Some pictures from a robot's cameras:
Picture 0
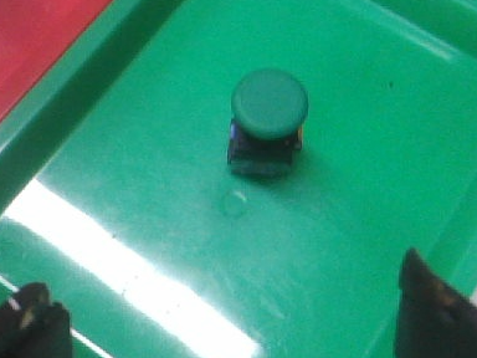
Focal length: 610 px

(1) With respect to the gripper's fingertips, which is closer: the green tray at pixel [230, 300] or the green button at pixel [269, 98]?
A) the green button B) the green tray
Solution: A)
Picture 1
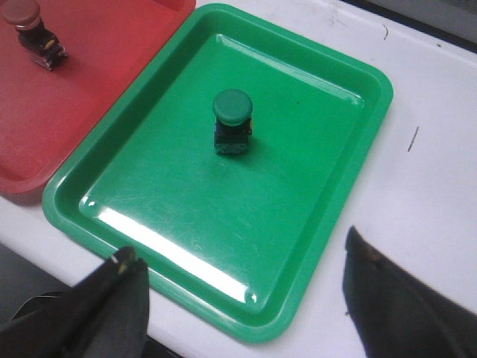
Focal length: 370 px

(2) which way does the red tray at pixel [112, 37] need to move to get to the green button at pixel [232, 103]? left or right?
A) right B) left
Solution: A)
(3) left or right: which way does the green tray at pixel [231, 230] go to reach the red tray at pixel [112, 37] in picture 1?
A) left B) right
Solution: A)
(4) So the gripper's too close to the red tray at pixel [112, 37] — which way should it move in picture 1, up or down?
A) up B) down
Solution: B)
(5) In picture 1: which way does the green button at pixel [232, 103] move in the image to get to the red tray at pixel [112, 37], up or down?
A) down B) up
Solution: B)
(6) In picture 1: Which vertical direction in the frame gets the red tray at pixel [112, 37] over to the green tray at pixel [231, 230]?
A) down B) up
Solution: A)
